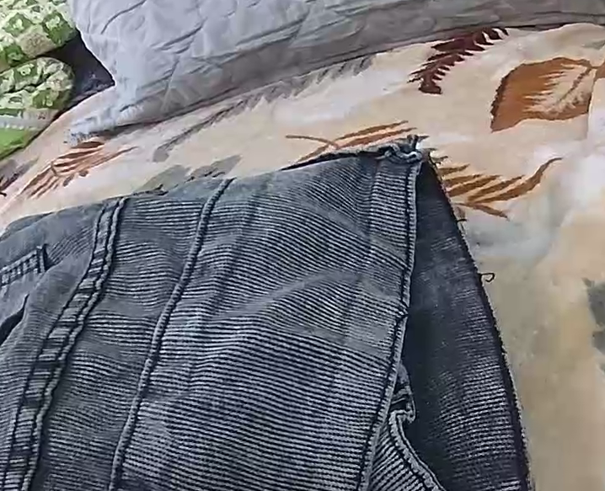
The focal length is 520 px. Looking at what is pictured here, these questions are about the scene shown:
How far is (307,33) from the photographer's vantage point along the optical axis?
48.0 cm

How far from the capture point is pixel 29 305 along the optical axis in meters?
0.17

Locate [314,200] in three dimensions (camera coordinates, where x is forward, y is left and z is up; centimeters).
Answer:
(17.3, -0.4, 1.5)

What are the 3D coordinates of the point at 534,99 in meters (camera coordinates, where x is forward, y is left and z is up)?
(0.332, -0.163, 0.113)

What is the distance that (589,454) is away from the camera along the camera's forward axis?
0.12 m

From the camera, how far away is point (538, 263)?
18.7 cm

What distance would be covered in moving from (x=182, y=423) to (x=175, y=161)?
1.072 ft

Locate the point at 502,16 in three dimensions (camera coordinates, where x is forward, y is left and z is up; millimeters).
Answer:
(461, -204, 244)

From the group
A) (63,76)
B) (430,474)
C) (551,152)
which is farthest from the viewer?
(63,76)

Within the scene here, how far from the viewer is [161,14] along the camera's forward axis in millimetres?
509

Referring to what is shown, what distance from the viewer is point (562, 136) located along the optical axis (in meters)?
0.28

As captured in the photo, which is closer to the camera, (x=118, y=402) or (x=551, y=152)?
(x=118, y=402)

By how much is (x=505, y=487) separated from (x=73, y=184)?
465 mm

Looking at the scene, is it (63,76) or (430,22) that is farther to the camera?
(63,76)

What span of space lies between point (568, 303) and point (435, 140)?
175mm

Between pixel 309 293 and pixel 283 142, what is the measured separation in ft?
0.80

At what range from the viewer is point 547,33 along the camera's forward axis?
17.31 inches

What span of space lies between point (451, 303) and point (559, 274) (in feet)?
0.18

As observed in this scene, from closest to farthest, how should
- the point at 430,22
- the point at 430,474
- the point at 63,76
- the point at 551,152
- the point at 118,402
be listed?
the point at 430,474, the point at 118,402, the point at 551,152, the point at 430,22, the point at 63,76

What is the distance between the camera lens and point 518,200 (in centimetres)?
23.8

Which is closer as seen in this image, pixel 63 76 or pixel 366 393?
pixel 366 393

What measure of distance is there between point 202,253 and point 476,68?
332mm

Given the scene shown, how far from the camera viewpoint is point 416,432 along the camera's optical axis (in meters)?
0.12
